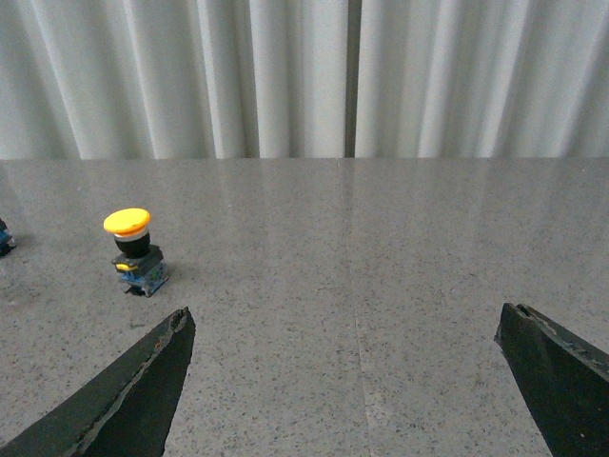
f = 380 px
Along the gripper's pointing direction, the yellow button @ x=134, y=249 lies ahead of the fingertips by 20 centimeters.
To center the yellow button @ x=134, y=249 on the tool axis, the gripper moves 16 centimeters left and 11 centimeters down.
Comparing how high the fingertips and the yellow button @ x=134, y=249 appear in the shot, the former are lower.
